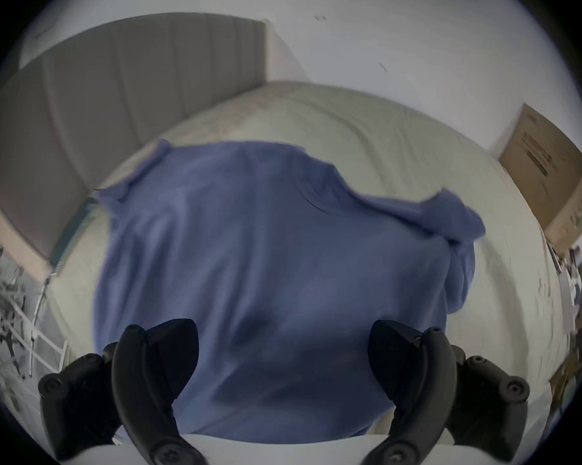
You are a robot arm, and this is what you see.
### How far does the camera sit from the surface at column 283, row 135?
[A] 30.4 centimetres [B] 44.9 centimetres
A

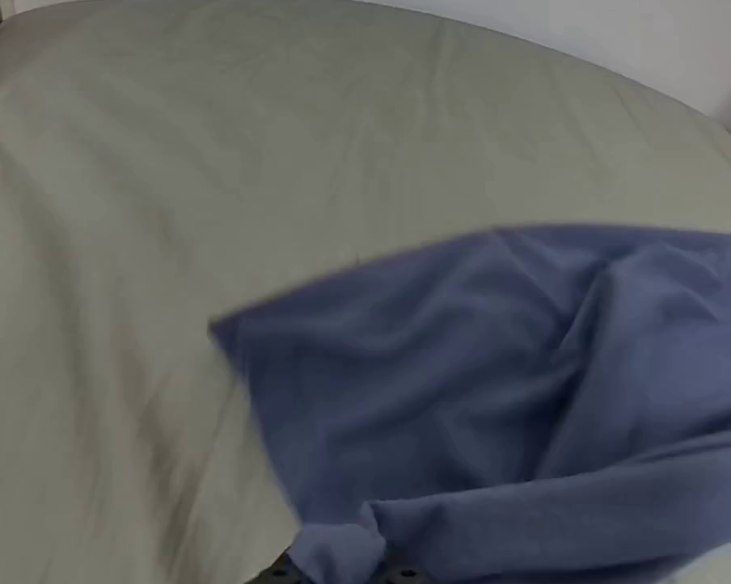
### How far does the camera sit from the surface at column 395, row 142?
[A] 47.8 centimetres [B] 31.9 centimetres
B

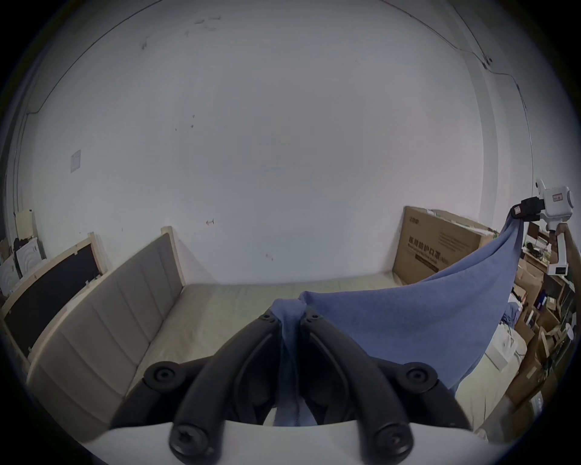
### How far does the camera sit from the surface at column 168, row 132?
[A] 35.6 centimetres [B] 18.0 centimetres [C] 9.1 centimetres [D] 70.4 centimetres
D

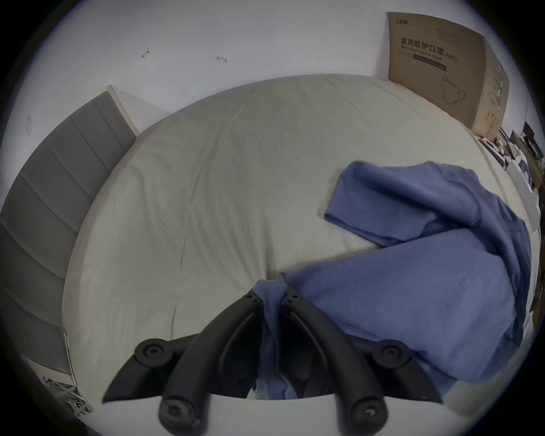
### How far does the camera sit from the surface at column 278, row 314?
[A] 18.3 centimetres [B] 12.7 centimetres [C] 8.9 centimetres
C

